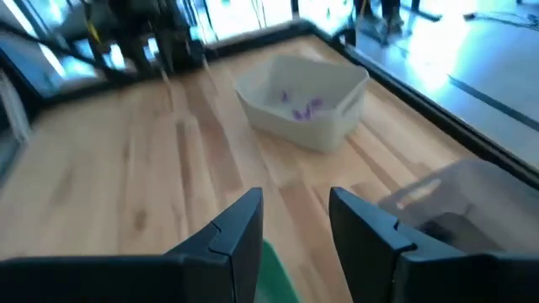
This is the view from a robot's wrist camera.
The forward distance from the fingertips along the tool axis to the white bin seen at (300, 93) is 437mm.
